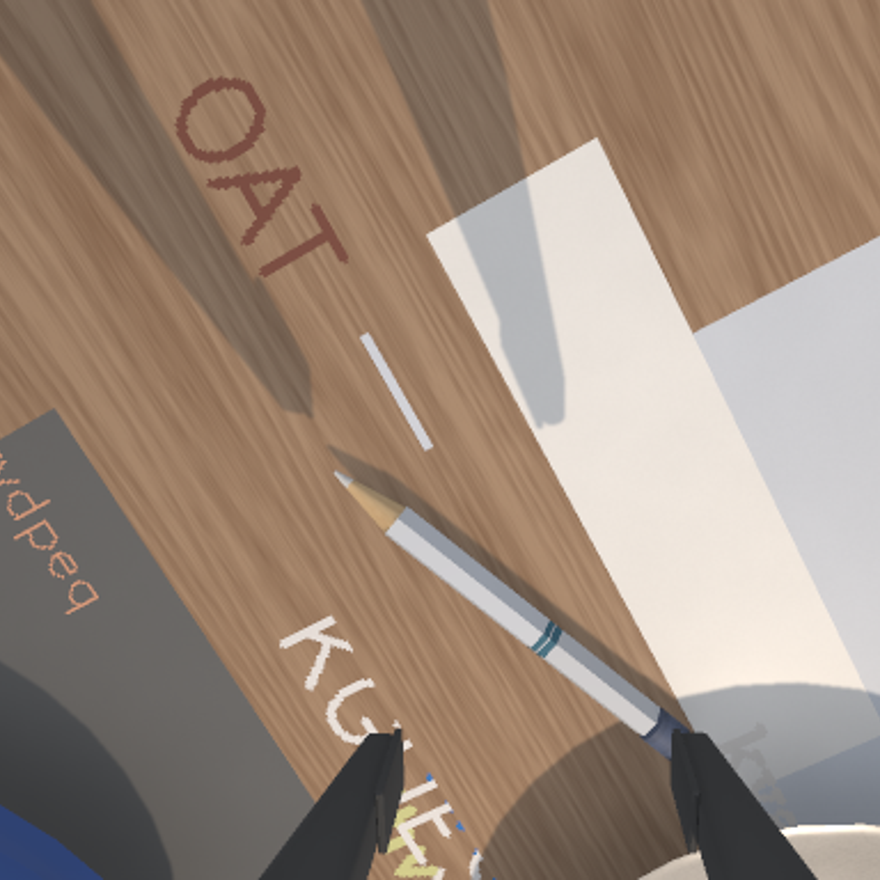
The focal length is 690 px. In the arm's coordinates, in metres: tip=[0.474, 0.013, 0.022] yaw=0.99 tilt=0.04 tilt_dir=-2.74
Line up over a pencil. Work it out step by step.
Pencil: pixel (519, 617)
Where the gripper would land: (543, 642)
Gap right in the image ≈ -0.005 m
Gap up in the image ≈ 0.006 m
Image right, in the arm's axes = (cos(yaw), sin(yaw)) = (cos(0.99), sin(0.99)) = (0.549, 0.836)
Image up, in the arm's axes = (-sin(yaw), cos(yaw)) = (-0.836, 0.549)
Move = gap right * image right + gap up * image up = -0.005 * (0.549, 0.836) + 0.006 * (-0.836, 0.549) = (-0.008, -0.001) m
Target = tip + move = (0.474, 0.013) + (-0.008, -0.001) = (0.466, 0.012) m
Length of the move = sqrt((-0.008)^2 + (-0.001)^2) = 0.008 m
Lined up already (within 0.02 m)? 0.008 < 0.02, so yes
